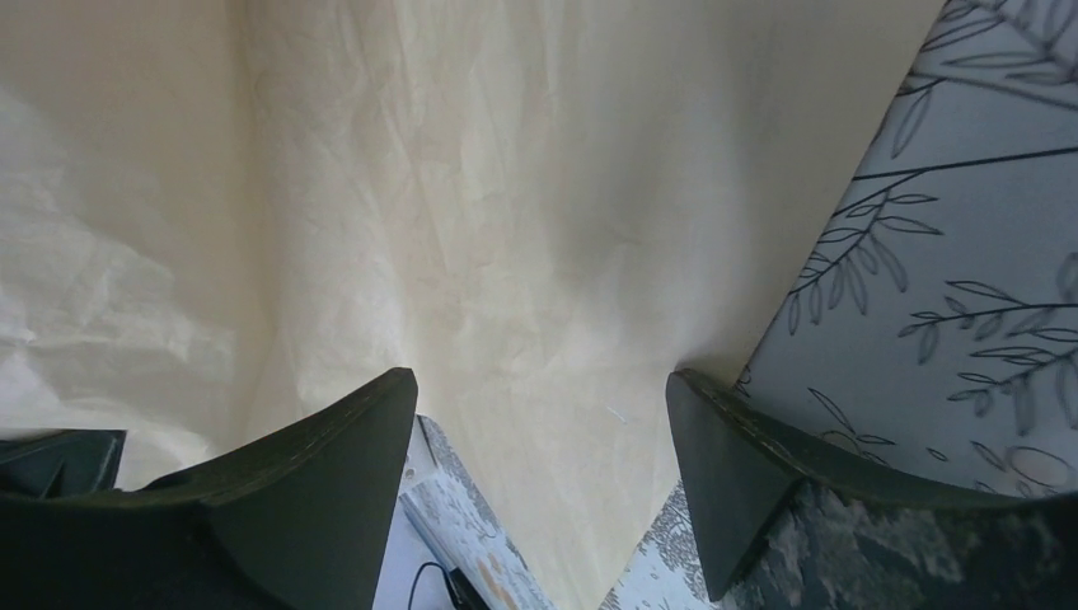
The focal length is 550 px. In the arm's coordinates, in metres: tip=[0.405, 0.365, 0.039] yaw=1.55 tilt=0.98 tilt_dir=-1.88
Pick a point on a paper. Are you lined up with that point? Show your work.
Paper: pixel (500, 196)
Going straight down, the gripper lands at: (628, 335)
Error right in the image ≈ -0.066 m
Error up in the image ≈ 0.021 m
Image right, in the arm's axes = (cos(yaw), sin(yaw)) = (cos(1.55), sin(1.55)) = (0.021, 1.000)
Image up, in the arm's axes = (-sin(yaw), cos(yaw)) = (-1.000, 0.021)
Move = error right * image right + error up * image up = -0.066 * (0.021, 1.000) + 0.021 * (-1.000, 0.021) = (-0.022, -0.066) m
Target = tip + move = (0.405, 0.365) + (-0.022, -0.066) = (0.383, 0.299) m
Distance to move = sqrt((-0.022)^2 + (-0.066)^2) = 0.070 m
Lined up (within 0.02 m)? 0.070 >= 0.02, so no
